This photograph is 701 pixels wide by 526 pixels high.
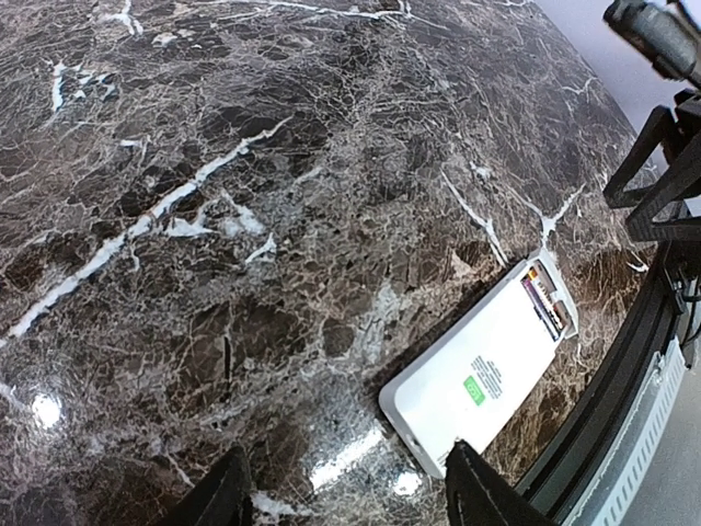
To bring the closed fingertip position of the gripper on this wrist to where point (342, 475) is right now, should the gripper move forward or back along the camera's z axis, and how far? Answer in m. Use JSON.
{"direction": "forward", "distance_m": 0.052}

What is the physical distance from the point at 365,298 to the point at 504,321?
7.5 centimetres

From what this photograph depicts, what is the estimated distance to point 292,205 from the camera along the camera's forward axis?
178mm

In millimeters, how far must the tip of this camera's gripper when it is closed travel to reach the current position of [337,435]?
61

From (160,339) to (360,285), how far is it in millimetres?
93

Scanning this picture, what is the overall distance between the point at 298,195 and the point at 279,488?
13.3 cm

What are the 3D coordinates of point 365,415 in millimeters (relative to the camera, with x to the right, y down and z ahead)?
(11, 67, 157)

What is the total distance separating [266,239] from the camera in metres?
0.167

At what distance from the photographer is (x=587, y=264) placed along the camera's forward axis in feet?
0.843

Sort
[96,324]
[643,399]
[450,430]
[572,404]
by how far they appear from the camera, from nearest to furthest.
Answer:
[96,324] < [450,430] < [572,404] < [643,399]

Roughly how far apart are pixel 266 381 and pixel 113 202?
4.11 inches

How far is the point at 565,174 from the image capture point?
28.8cm

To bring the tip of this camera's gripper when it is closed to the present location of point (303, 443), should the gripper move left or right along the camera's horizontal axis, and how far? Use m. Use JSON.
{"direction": "left", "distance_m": 0.018}

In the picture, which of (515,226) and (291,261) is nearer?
(291,261)

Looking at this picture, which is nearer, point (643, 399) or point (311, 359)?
point (311, 359)

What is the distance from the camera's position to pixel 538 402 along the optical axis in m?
0.195

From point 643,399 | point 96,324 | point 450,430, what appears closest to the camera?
point 96,324

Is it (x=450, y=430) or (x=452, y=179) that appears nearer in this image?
(x=450, y=430)

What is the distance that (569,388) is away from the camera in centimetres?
20.8

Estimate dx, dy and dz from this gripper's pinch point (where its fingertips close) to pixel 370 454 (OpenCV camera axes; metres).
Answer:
(0.011, 0.030, 0.059)

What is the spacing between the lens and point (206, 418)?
133mm

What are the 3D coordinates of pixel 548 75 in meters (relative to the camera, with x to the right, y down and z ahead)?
(0.244, -0.223, 0.358)

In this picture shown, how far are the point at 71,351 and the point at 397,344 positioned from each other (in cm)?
14.4

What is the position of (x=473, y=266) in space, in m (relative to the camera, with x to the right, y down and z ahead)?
(0.076, 0.001, 0.208)

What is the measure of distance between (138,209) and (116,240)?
17 mm

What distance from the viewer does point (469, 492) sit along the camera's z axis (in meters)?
0.065

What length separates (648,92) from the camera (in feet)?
1.447
